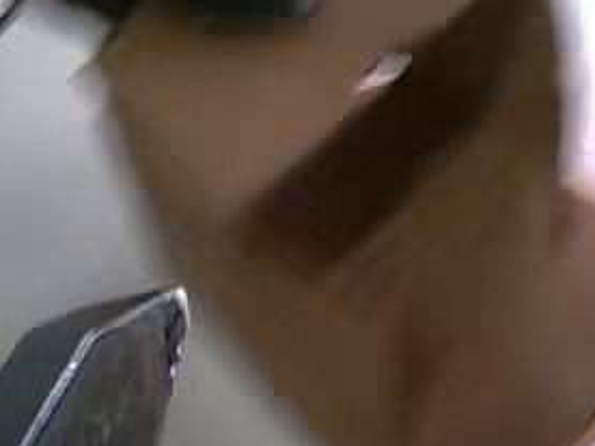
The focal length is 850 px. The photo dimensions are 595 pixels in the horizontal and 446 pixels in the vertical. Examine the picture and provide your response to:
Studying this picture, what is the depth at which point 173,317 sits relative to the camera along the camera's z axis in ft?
0.333

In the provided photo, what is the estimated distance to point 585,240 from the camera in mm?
213

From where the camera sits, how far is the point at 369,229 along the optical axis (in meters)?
0.228

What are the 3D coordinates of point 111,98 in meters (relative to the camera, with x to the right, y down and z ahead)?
(-0.048, -0.032, 0.233)

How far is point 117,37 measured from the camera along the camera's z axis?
241 mm

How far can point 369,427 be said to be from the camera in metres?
0.194

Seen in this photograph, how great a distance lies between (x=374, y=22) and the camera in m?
0.210

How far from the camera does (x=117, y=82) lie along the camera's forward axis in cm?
23.3

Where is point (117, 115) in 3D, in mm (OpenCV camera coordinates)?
(-47, -28, 234)

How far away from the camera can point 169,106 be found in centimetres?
22.0

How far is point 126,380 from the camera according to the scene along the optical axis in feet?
0.281

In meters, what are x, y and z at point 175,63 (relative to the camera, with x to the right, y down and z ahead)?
(-0.031, -0.041, 0.228)
